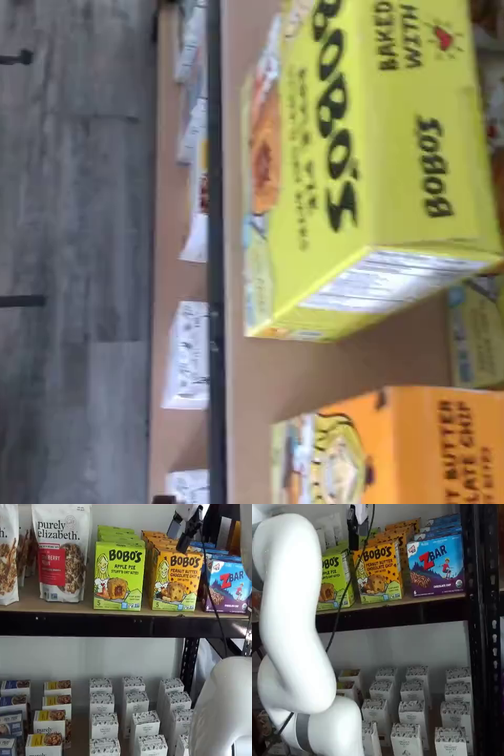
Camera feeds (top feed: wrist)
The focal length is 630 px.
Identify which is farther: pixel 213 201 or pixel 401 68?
pixel 213 201

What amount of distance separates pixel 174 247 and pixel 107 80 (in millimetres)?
391

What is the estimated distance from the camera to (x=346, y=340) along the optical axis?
1.145ft

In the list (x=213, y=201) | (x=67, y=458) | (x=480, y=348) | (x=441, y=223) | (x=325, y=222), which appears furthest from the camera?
(x=67, y=458)

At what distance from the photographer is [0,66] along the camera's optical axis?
1173 millimetres

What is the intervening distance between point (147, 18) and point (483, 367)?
44.54 inches

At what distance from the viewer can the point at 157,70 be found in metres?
1.177

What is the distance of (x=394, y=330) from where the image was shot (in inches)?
14.05

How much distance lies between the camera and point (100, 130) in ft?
3.819

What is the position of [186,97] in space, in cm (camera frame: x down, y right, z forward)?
(-25.9, -11.0, 106.3)

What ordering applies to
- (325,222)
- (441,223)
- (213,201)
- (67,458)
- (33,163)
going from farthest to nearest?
(33,163), (67,458), (213,201), (325,222), (441,223)

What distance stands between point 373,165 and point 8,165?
1021 millimetres

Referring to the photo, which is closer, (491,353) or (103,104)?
(491,353)

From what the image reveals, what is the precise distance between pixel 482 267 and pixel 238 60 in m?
0.237

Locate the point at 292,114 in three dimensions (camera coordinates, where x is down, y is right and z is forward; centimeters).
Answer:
(-6.0, 1.8, 27.8)

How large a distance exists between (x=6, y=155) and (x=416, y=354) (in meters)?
0.949

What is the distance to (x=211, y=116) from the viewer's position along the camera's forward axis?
39.7cm

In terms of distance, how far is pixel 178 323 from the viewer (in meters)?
0.825

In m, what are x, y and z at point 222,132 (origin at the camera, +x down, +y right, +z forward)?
(-0.073, -0.018, 0.385)

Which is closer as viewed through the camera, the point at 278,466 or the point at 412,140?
the point at 412,140

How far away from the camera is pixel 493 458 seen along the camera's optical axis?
18.3 cm

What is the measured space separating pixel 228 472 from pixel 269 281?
0.101 metres

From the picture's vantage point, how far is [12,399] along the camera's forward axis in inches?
38.24
